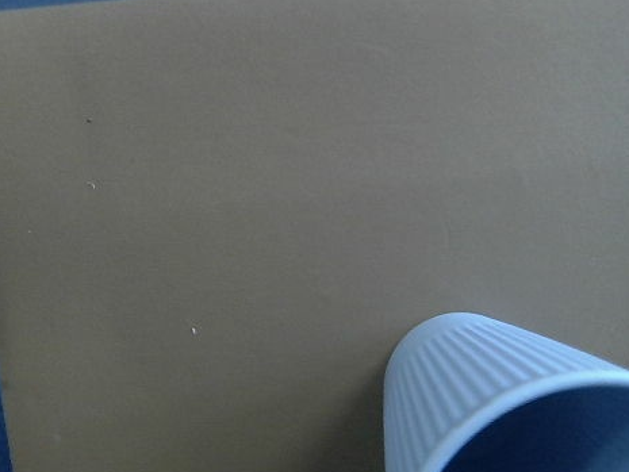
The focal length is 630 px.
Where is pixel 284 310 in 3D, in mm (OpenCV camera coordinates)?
(-11, 27, 232)

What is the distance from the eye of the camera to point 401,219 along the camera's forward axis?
231 millimetres

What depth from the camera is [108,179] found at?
0.226 meters

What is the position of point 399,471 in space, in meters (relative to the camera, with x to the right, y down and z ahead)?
(0.020, 0.054, 0.147)

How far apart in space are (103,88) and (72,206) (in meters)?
0.044

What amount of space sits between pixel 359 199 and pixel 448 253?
0.127ft

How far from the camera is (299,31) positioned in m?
0.224

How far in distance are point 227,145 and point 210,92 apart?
0.78 inches

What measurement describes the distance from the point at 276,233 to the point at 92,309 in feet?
0.236

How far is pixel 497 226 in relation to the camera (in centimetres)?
23.2

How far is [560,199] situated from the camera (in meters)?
0.232

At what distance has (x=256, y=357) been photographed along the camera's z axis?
0.234m

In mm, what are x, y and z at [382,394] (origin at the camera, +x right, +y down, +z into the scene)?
(25, 59, 236)

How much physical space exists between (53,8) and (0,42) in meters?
0.022

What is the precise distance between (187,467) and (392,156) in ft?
0.451

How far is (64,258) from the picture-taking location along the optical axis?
228mm

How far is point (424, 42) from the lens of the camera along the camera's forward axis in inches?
8.88

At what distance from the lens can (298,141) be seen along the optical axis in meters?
0.227
